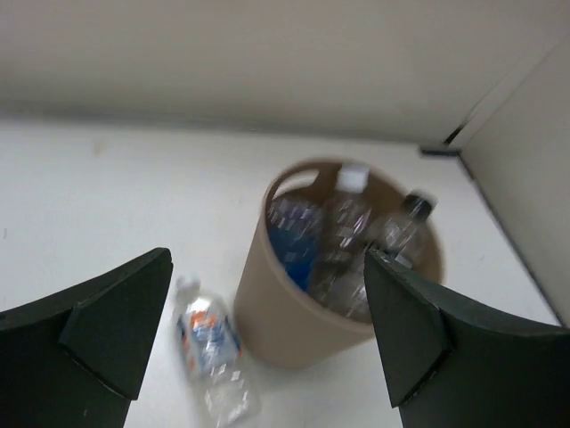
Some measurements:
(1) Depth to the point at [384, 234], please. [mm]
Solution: 349
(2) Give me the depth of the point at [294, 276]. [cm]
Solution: 37.8
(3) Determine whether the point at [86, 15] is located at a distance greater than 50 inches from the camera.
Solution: no
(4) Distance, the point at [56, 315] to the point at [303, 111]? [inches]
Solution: 28.8
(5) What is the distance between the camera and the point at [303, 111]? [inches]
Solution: 29.8
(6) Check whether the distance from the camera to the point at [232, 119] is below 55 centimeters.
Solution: no
